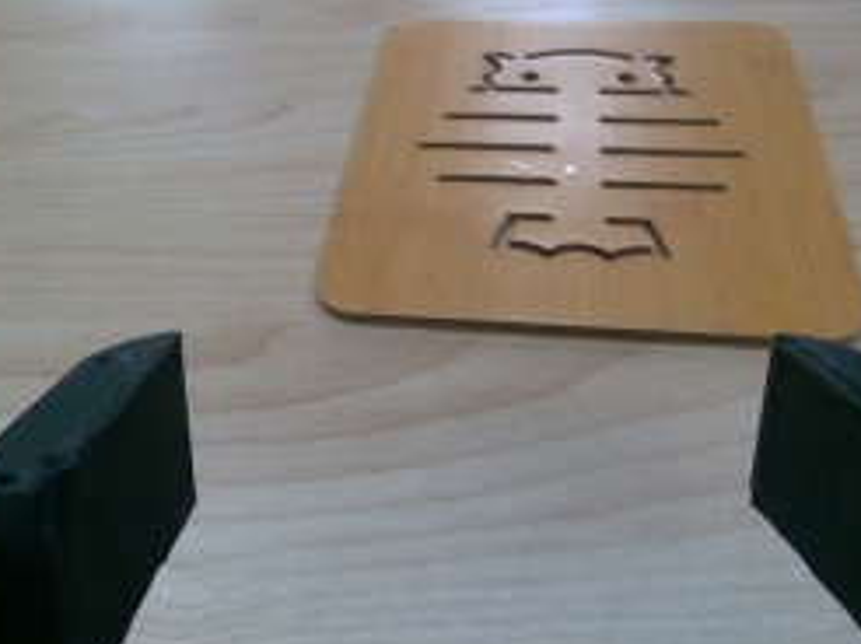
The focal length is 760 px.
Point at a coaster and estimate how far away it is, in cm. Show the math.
Position in the image: (586, 183)
Edges: (347, 170), (830, 182)
Span in pixels = sqrt((830 - 347)^2 + (182 - 170)^2) = 483 px
Physical span ≈ 13.9 cm
Depth = focal length * physical span / span in pixels = 760 * 13.9 / 483 = 21.9 cm
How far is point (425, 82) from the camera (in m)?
0.26
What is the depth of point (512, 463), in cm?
17.2
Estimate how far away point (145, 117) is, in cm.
26.5
